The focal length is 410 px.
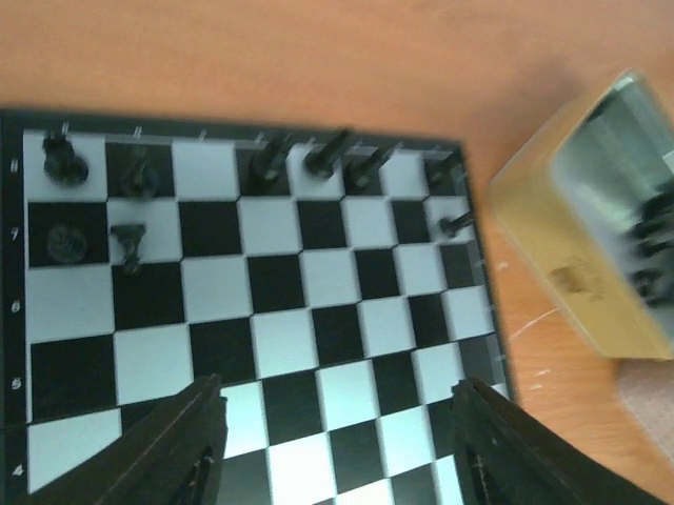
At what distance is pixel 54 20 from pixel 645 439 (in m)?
0.510

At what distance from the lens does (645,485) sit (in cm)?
32.6

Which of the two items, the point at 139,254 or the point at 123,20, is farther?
the point at 123,20

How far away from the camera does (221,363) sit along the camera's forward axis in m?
0.201

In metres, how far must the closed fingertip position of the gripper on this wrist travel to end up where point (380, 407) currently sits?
0.146

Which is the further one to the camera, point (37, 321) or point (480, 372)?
point (480, 372)

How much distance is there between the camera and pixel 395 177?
27.1 centimetres

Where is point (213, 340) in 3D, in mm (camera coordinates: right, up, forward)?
(-59, -42, 201)

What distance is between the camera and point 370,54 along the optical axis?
308 mm

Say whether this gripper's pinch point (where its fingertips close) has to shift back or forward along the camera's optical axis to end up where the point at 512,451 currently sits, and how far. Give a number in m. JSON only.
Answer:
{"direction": "back", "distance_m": 0.031}

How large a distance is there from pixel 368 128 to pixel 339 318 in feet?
0.458

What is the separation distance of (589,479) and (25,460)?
0.198 metres

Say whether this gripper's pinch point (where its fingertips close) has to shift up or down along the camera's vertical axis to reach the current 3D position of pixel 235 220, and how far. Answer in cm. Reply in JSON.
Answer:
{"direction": "up", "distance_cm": 5.3}

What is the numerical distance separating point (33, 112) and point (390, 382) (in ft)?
0.747

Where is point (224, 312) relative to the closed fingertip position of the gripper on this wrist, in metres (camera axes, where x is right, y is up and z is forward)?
(-0.056, 0.005, 0.112)

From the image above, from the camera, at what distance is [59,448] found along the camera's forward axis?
0.168 meters

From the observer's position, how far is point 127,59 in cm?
23.2

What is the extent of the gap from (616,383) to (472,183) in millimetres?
206

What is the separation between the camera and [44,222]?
0.183 metres

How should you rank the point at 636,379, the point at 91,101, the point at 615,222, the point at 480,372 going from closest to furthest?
1. the point at 91,101
2. the point at 480,372
3. the point at 636,379
4. the point at 615,222

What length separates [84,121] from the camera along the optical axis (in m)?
0.200

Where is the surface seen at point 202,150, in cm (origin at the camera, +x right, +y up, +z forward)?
(-7.0, 5.5, 22.1)

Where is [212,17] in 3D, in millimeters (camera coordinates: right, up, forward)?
(-77, 151, 260)

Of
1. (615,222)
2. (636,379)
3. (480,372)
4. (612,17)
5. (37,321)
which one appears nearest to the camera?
(37,321)

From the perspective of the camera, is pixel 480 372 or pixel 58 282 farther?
pixel 480 372

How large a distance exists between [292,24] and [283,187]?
13.1cm

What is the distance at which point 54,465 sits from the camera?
0.544ft
